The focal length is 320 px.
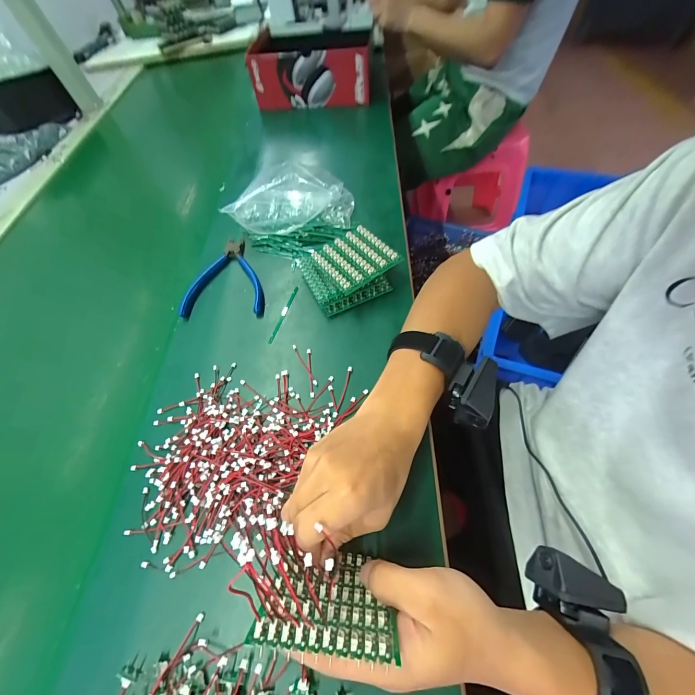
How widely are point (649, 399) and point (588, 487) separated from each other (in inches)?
4.85

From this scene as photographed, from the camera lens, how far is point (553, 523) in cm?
36.4

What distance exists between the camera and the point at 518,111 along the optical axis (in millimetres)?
1019

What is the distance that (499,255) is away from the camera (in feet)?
1.036

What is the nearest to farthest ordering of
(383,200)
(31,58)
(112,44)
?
(383,200) < (31,58) < (112,44)

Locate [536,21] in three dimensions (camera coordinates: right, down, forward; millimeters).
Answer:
(511, -883, 855)

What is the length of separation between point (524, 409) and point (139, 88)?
1.470 metres

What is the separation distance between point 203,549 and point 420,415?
0.709ft

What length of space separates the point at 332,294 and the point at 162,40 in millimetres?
1309

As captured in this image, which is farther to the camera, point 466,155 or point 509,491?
point 466,155

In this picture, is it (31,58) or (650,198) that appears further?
(31,58)

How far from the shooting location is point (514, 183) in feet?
3.982

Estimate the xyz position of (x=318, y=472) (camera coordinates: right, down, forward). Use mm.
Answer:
(-19, 84, 211)

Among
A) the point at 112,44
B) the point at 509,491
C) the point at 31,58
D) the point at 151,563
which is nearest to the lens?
the point at 151,563

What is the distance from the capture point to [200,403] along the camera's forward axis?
1.097 feet

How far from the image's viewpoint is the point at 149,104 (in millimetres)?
1097

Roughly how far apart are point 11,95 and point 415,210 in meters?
1.142

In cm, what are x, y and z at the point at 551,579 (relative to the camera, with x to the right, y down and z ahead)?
(14.7, 16.7, 22.7)

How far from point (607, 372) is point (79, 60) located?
1636mm

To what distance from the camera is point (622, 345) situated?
274mm

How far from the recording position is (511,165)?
1152 mm

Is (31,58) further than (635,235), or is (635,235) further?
(31,58)

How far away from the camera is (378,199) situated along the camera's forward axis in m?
0.491
